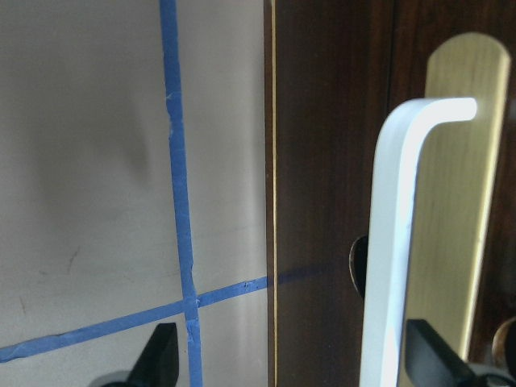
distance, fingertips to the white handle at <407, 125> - 3.8 in
